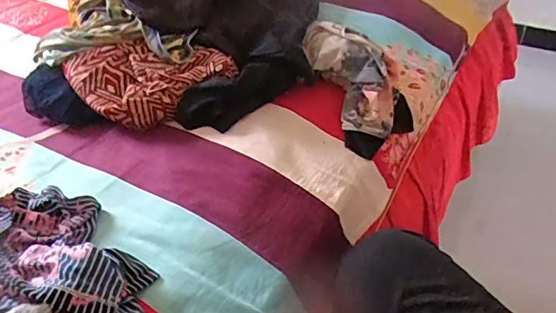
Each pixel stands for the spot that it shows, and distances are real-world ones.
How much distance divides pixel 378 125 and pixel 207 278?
314 mm

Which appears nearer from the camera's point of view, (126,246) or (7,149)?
(126,246)

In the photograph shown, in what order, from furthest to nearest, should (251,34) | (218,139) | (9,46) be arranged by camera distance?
(9,46), (251,34), (218,139)

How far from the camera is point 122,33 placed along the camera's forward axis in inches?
27.16

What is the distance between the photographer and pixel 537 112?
1.340m

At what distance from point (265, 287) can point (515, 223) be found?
0.916m

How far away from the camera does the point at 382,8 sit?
3.153 ft

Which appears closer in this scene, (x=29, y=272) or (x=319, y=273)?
(x=29, y=272)

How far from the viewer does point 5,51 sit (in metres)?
0.867

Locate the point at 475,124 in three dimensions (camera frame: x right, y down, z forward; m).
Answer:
(0.412, -0.067, 0.978)

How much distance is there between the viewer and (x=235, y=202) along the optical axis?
1.780 ft

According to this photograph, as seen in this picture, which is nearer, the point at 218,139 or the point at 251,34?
the point at 218,139

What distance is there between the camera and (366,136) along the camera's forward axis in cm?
64.3

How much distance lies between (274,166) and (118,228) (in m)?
0.199

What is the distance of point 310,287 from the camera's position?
1.647ft

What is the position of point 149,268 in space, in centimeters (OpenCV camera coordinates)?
(-12.7, 11.1, 46.4)

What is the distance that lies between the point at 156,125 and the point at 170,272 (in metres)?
0.243

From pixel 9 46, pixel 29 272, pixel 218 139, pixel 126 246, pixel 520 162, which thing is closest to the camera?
pixel 29 272

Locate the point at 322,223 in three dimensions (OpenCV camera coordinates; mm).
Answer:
(53, 79, 559)

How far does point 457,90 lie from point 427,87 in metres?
0.130

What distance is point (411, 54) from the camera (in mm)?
814

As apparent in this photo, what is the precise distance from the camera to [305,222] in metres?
0.550

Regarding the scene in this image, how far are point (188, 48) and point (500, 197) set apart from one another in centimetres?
88.4
